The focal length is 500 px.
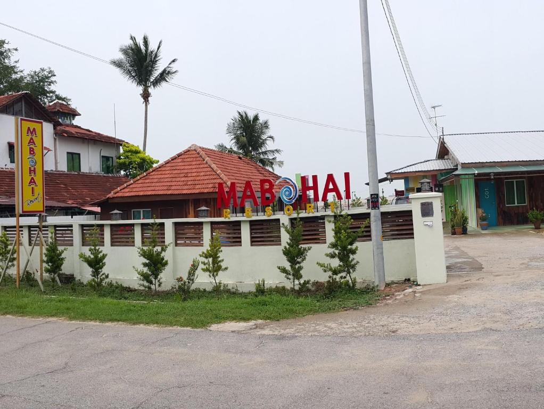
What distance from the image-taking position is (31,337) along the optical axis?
27.5 ft

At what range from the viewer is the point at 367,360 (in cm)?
606

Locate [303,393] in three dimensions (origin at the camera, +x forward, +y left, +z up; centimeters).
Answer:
(504, -32, -191)

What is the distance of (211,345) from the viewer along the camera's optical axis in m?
7.24

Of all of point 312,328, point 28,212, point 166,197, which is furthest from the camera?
point 166,197

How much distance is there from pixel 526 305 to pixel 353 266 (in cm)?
355

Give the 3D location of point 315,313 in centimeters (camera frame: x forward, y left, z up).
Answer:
(912, -80, -200)

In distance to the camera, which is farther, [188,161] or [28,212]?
[188,161]

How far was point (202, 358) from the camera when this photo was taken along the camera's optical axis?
6.61m

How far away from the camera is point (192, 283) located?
12289mm

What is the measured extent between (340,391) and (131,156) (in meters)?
32.6

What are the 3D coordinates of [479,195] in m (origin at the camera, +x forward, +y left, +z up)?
(23.95, -9.97, 0.42)

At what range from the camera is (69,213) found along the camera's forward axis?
2673 centimetres

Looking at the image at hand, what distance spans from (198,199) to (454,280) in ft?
34.9

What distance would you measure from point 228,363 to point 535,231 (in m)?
18.0

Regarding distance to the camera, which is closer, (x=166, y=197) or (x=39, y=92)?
(x=166, y=197)

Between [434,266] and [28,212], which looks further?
[28,212]

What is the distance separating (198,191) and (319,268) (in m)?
7.62

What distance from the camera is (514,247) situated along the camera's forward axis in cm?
1536

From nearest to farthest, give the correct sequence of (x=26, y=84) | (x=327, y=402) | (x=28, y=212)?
1. (x=327, y=402)
2. (x=28, y=212)
3. (x=26, y=84)

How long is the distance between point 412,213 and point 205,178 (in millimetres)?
9685

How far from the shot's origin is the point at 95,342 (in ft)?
25.5

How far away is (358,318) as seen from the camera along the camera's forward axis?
335 inches
